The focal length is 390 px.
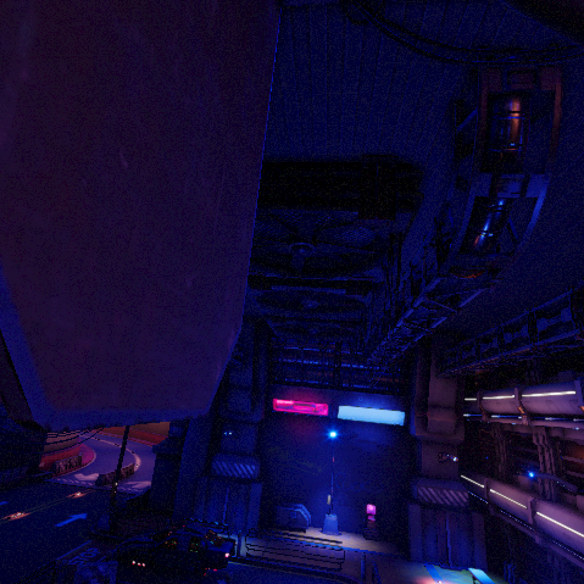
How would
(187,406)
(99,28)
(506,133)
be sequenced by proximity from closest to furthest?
(99,28)
(187,406)
(506,133)

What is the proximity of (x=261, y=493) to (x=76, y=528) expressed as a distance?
10.7m

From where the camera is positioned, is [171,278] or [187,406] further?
[187,406]

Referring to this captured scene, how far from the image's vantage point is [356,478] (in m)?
28.3

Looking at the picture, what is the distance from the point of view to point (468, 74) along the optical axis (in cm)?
610

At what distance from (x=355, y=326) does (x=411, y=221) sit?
1162cm

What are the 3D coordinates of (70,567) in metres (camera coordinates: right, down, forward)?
(-9.94, 12.19, 18.06)

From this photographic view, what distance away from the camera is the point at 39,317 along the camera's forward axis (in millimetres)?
1089

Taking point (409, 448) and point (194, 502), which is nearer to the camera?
point (194, 502)

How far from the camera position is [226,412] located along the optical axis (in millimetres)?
26955

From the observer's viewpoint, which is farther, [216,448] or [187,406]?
[216,448]

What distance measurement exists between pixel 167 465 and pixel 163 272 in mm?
29928

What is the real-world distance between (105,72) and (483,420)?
26.8 meters

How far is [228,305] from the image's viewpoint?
315cm

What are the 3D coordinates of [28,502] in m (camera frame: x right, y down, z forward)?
(-17.51, 13.85, 26.34)

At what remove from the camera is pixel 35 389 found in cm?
110

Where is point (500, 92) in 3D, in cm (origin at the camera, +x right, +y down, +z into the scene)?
(297, -288, 550)

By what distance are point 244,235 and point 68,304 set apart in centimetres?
242

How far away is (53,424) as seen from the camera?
1.19m

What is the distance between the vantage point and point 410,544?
23.8 m

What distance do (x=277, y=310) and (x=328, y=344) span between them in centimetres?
1040

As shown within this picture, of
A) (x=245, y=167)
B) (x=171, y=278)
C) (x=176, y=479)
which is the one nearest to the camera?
(x=171, y=278)

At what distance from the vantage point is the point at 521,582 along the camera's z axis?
2147cm
